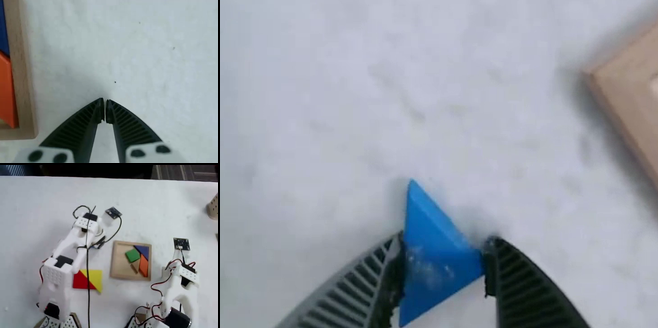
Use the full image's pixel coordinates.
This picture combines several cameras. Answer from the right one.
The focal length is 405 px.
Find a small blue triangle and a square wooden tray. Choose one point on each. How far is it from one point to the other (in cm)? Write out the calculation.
Small blue triangle: at (422, 230), depth ≈ 11.1 cm
Square wooden tray: at (655, 105), depth ≈ 10.2 cm
Gap across the image ≈ 6.8 cm
Depth gap = 11.1 - 10.2 = 0.9 cm
Total distance = sqrt(gap across the image^2 + depth gap^2) = sqrt(6.8^2 + 0.9^2) = 6.9 cm
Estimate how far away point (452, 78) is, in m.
0.10
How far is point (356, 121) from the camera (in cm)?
10.9
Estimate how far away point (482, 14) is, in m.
0.10
